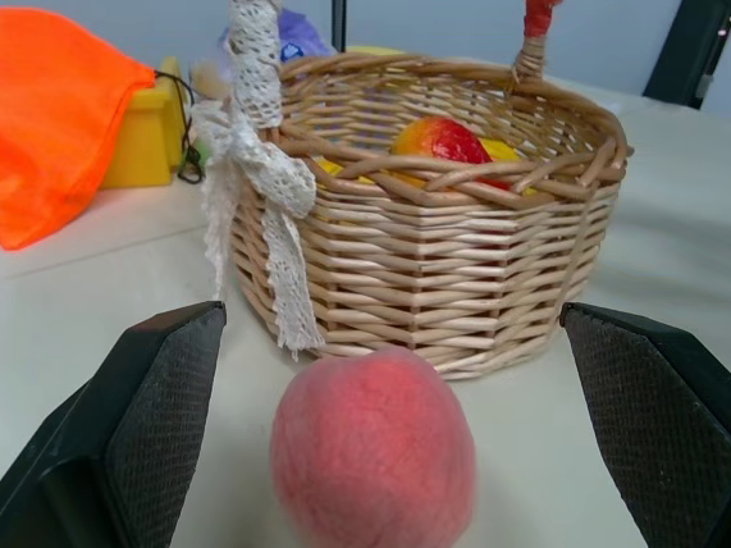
The camera is separated from the point at 373,58 by 31.8 centimeters.
The depth of the point at 45,53 exceeds that of the point at 263,58 by 18.3 centimeters.
The camera sees the point at 26,223 at a depth of 32.4 centimeters.
The z-distance from the camera to the point at 269,293 is 23.3 centimeters.
The image puts the point at 348,210 at a depth of 18.6 centimeters.
The point at 487,362 has a depth from the camera of 22.5 centimeters.
Straight-line distance, the point at 269,293 to the point at 348,210: 6.9 centimeters.
